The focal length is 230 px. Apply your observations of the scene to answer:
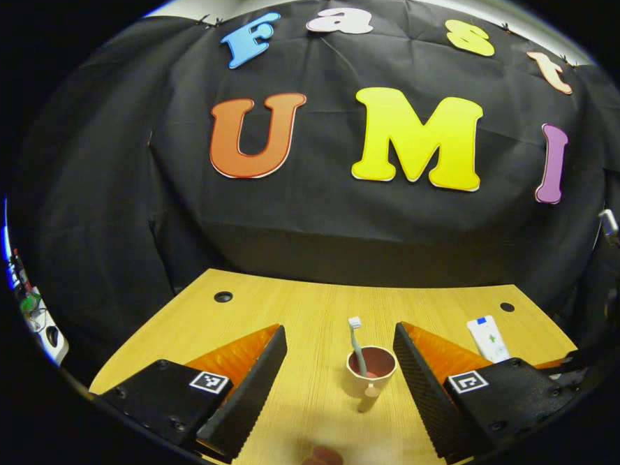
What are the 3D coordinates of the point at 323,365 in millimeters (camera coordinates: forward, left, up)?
(329, -16, -252)

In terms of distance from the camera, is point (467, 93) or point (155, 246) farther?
point (155, 246)

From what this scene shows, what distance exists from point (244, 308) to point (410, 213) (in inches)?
17.93

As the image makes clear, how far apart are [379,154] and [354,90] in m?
0.21

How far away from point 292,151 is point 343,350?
0.51m

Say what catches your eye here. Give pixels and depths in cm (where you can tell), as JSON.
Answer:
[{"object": "toothbrush", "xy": [357, 345]}, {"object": "tube", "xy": [488, 338]}, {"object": "wooden desk", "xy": [319, 315], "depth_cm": 46.6}, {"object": "beige cup", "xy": [374, 367], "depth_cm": 27.8}, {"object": "power strip", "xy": [44, 322]}]

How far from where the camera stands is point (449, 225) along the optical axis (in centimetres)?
49.4

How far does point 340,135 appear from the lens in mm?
504

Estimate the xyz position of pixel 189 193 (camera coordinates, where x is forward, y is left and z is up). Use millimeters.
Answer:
(573, 339, 125)

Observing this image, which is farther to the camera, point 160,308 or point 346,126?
point 160,308

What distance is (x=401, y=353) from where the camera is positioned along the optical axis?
0.12 metres

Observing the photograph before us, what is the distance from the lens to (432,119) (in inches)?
17.18

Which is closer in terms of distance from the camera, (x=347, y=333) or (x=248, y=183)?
(x=347, y=333)

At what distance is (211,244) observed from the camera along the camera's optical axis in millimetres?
631

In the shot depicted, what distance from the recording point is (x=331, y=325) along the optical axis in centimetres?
43.7

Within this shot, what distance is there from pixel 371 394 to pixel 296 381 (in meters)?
0.14

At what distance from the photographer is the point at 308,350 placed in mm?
365

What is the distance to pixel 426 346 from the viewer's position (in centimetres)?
10.0
